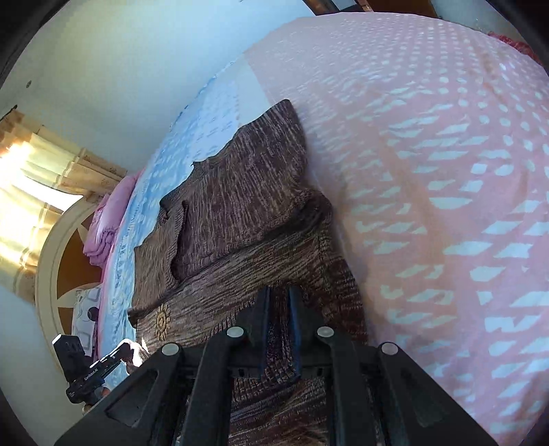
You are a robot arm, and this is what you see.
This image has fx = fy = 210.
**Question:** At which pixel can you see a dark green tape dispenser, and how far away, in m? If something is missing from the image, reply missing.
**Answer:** missing

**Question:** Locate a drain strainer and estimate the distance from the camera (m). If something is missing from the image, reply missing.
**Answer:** missing

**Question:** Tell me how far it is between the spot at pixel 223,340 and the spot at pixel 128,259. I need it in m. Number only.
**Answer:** 0.607

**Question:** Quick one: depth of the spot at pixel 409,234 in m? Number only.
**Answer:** 0.096

